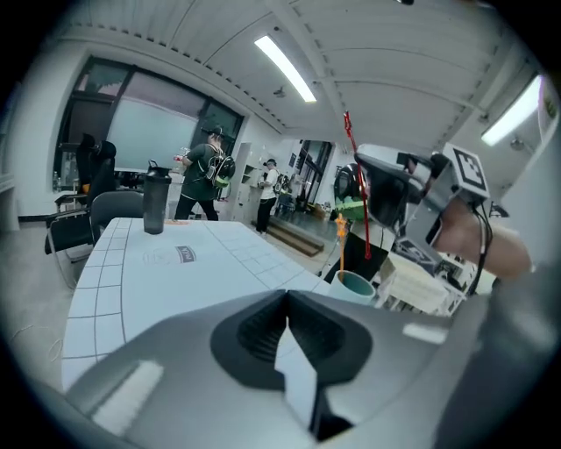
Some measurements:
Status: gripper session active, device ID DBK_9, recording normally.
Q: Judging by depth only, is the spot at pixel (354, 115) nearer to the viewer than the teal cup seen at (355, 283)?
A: nope
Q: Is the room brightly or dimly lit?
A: The room is brightly lit, with long light fixtures glowing on the ceiling.
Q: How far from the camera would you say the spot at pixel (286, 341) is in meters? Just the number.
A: 0.19
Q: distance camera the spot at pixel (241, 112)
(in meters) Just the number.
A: 2.47
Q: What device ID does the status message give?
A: DBK_9
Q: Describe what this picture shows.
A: A fisheye view past a gripper's dark jaws shows a white table with a dark bottle and a teal cup on it, a hand holding another device on the right, and people standing in the room behind.
